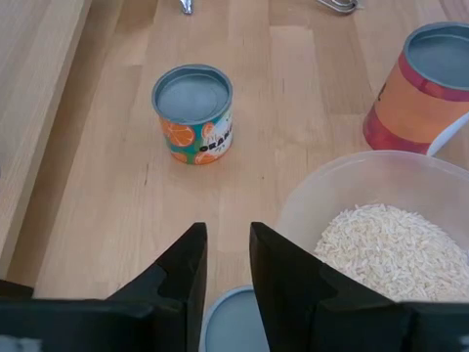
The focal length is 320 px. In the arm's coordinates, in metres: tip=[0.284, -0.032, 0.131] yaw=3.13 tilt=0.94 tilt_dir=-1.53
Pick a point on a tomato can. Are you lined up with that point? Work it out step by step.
Tomato can: pixel (447, 77)
Spot straight below the gripper: (225, 303)
Gap right in the picture ≈ 0.153 m
Gap up in the picture ≈ 0.126 m
Picture right, in the arm's axes = (cos(yaw), sin(yaw)) = (cos(3.13), sin(3.13)) = (-1.000, 0.012)
Picture up, in the arm's axes = (-sin(yaw), cos(yaw)) = (-0.012, -1.000)
Move = gap right · picture right + gap up · picture up = 0.153 · (-1.000, 0.012) + 0.126 · (-0.012, -1.000) = (-0.155, -0.124) m
Target = tip + move = (0.284, -0.032) + (-0.155, -0.124) = (0.129, -0.156) m
Length of the move = √((-0.155)² + (-0.124)²) = 0.198 m
Lined up (within 0.02 m)? 0.198 ≥ 0.02, so no
